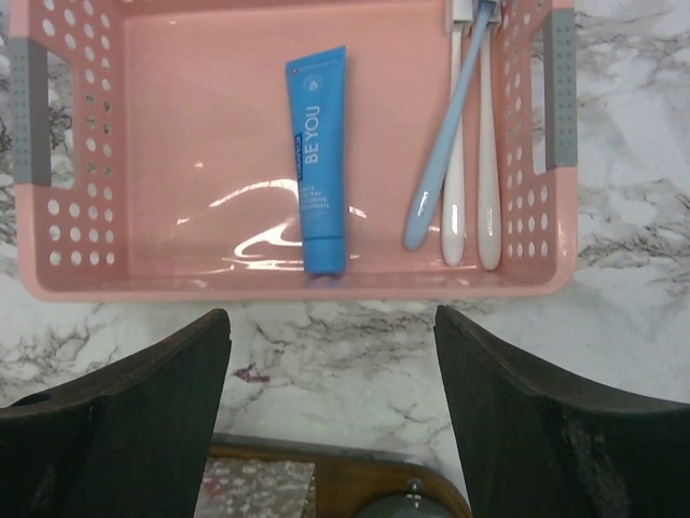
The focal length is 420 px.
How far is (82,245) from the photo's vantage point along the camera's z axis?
26.2cm

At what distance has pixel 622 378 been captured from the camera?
290mm

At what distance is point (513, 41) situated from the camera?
0.839 ft

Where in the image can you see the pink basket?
(292,285)

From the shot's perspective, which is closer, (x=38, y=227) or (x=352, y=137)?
(x=38, y=227)

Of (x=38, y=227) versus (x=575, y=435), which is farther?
(x=38, y=227)

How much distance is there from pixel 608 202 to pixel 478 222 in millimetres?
93

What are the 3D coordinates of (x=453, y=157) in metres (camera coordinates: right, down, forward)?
(0.070, -0.070, 0.282)

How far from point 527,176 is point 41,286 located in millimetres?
280

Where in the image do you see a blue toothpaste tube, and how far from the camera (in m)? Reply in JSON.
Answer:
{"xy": [318, 161], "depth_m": 0.272}

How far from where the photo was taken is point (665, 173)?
0.287 metres

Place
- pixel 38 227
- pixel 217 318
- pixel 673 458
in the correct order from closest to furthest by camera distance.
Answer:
pixel 673 458 < pixel 217 318 < pixel 38 227

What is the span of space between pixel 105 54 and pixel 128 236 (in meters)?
0.125

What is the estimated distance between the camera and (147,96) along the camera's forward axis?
30.5 centimetres

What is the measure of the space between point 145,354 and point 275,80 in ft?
0.817

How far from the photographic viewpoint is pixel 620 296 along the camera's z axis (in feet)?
0.951

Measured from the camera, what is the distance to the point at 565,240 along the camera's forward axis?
0.210m

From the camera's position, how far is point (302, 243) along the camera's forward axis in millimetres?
281

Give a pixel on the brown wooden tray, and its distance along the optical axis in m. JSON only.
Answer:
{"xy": [356, 475], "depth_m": 0.276}

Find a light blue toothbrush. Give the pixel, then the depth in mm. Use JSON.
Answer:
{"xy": [447, 130], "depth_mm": 274}

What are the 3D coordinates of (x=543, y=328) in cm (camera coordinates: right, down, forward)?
(13.6, 4.6, 29.3)
